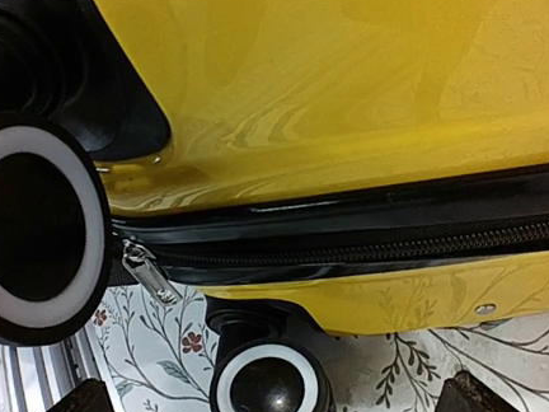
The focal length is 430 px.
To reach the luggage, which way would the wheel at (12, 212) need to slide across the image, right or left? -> Right
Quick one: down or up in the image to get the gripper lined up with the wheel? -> Up
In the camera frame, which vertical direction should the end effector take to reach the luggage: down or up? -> Up
